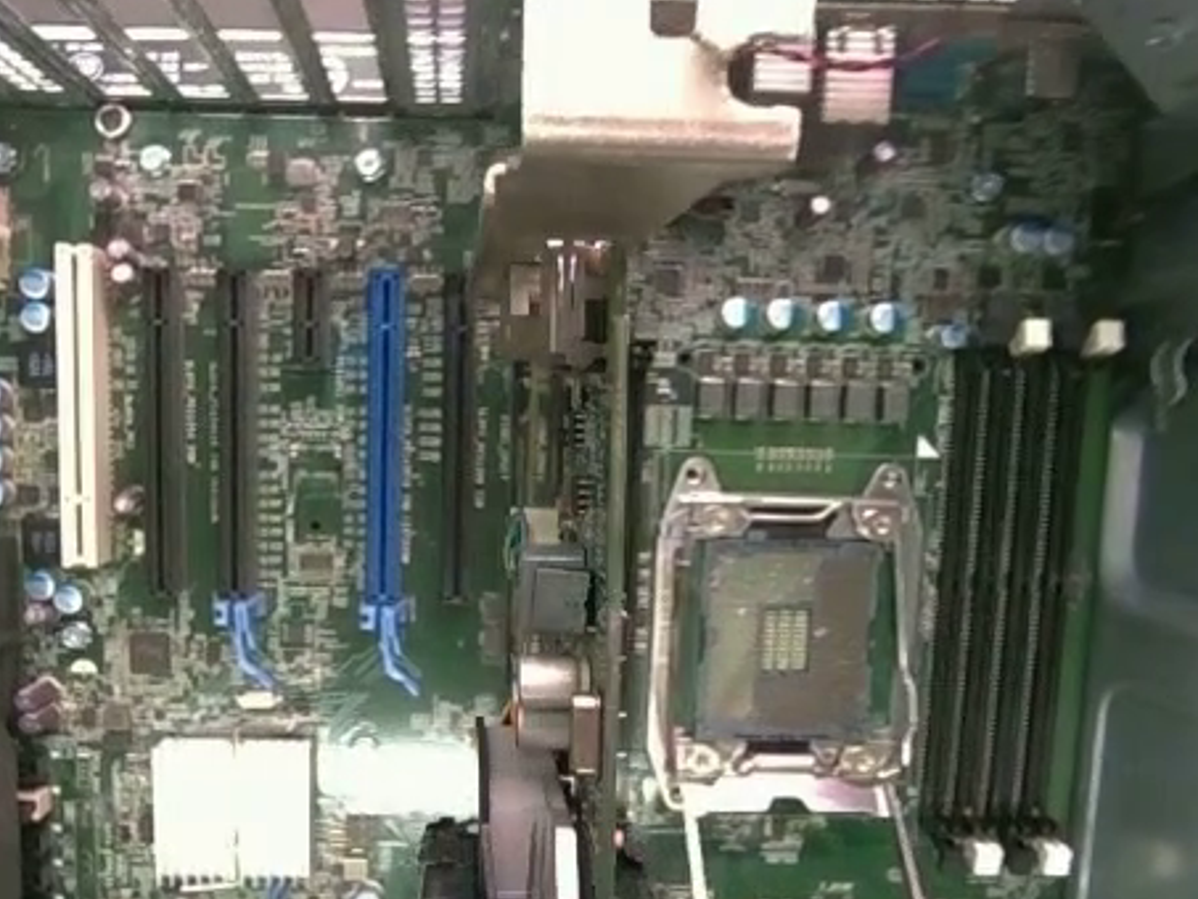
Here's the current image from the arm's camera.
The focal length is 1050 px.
Looking at a transparency of this image from its reverse side, is the CPU socket to the right or left?
left
For the shortest reach from an image edge to the CPU socket, should the arm enter from the left or right edge?
right
Would the part of the green motherboard seen at (x=321, y=709) be in the half of this photo touching the neighbouring image if the neighbour went on the left?
yes
